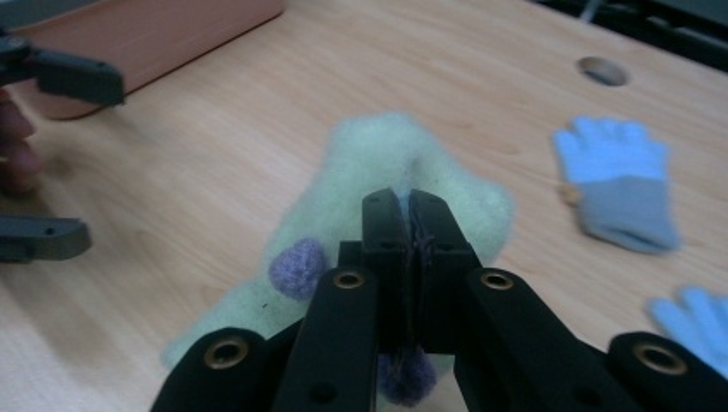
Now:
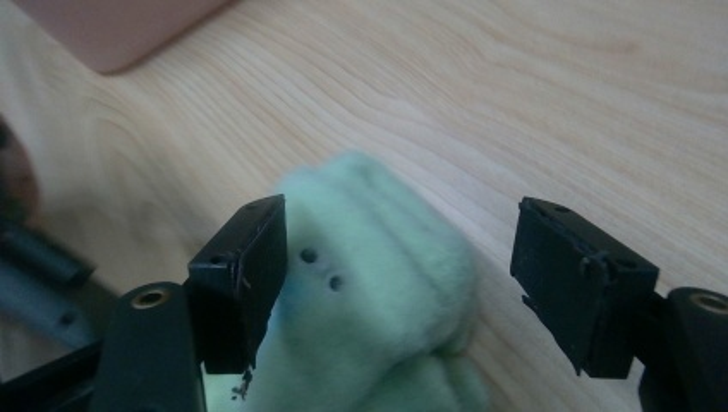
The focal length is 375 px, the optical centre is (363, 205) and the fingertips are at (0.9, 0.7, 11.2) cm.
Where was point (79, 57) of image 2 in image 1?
[36, 104]
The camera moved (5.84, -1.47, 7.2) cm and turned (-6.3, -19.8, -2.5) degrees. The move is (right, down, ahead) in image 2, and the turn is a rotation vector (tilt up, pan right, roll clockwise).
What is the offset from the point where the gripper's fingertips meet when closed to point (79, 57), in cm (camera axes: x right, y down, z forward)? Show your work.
In image 1: (36, 104)
Lens distortion: small
With the camera's turn undone = (36, 104) rotated by (6.3, 19.8, 2.5) degrees = (215, 73)
Parallax in x = 215 - 79 = 136 px
Pixels from centre = 215 - 363 = -148 px
Depth = (focal length * move right - pixels from centre * move ahead) / parallax = (375 * 5.84 - (-148) * 7.2) / 136 = (2190 - (-1065.6)) / 136 = 3255.6 / 136 = 23.9 cm
Right of the camera: about -18.3 cm
Down from the camera: about -9.6 cm
Offset = (right, down, depth) - fingertips = (-18.3, -9.6, 23.9) - (0.9, 0.7, 11.2) = (-19.2, -10.3, 12.7) cm
Would the fingertips close on that exact spot? no
